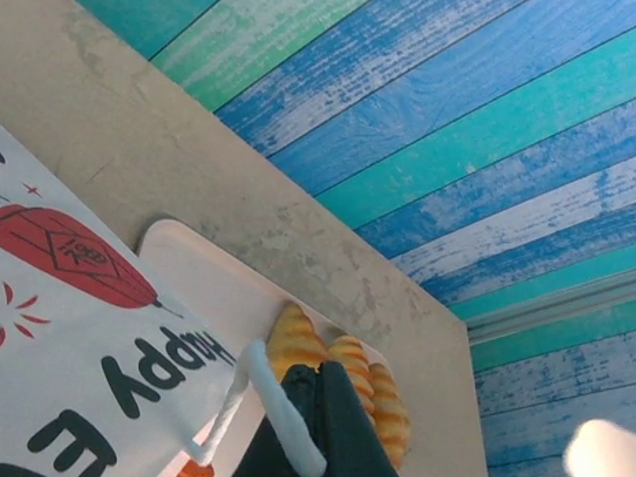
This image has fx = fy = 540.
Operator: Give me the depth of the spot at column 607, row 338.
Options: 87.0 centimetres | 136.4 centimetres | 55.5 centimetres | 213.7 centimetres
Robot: 87.0 centimetres
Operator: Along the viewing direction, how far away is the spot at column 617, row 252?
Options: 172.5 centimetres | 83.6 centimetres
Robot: 83.6 centimetres
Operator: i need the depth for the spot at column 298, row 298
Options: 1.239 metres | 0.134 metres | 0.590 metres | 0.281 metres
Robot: 0.590 metres
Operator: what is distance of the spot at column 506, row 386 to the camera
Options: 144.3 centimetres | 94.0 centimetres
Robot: 94.0 centimetres
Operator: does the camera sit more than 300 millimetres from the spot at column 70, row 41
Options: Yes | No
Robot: Yes
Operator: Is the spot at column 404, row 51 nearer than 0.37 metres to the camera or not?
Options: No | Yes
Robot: No
